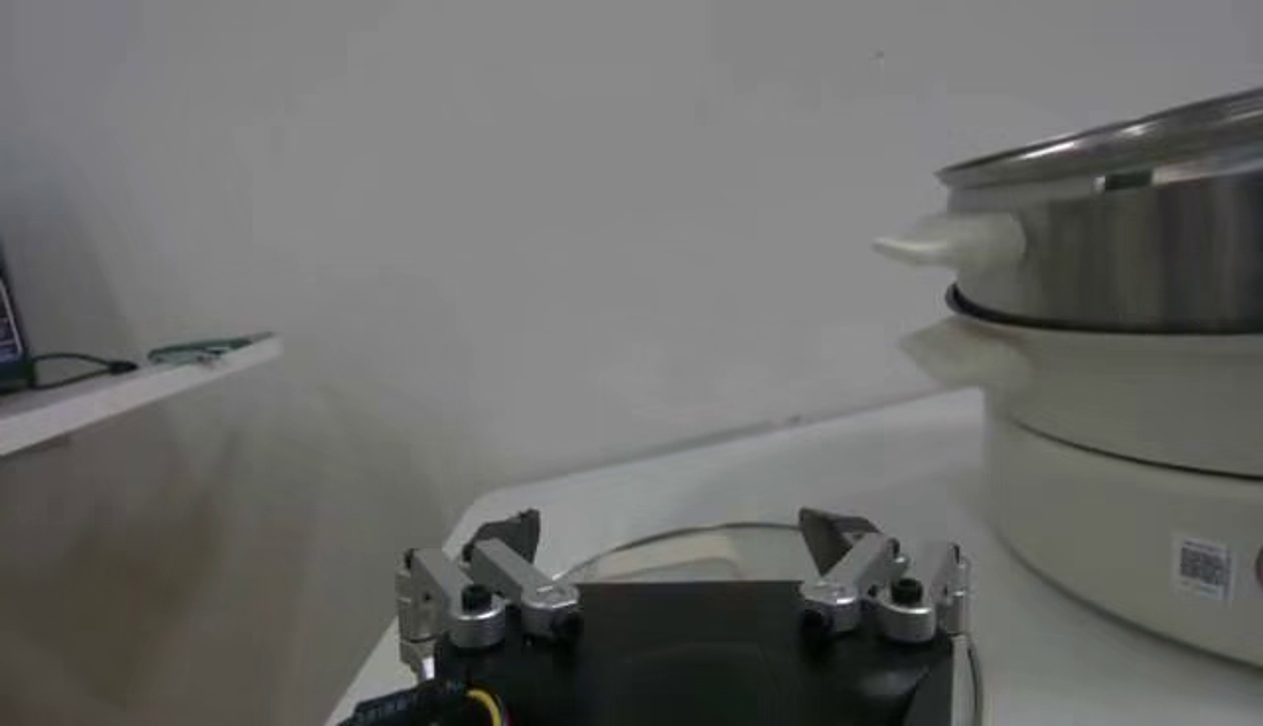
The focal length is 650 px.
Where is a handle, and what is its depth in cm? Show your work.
Location: (971, 243)
Endpoints: (875, 243), (1025, 243)
Size in pixels = 1025 − 875 = 150 px
Actual size ≈ 7.3 cm
Distance from the camera = focal length × actual size / size in pixels = 650 × 7.3 / 150 = 31.6 cm
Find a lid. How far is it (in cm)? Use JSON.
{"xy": [1212, 125], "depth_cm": 21.7}
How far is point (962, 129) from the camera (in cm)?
58.6
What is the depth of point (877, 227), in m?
0.614
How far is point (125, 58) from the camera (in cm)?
63.3
